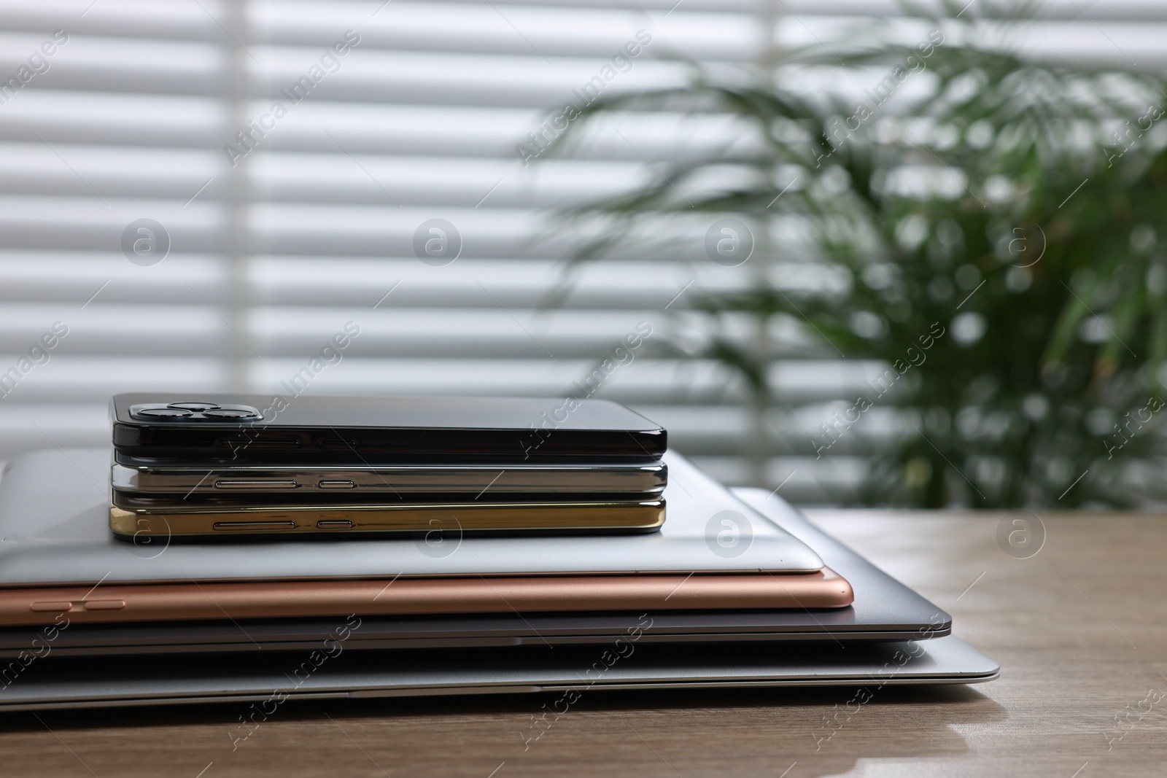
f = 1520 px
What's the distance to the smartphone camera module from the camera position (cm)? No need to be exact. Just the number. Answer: 40
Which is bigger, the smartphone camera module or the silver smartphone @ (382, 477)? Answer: silver smartphone
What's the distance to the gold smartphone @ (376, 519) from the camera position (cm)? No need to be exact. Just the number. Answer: 40
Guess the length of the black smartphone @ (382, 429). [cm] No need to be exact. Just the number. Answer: 15
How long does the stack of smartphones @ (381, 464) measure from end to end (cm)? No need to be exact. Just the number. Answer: 15
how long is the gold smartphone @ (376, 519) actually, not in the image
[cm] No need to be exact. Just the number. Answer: 15
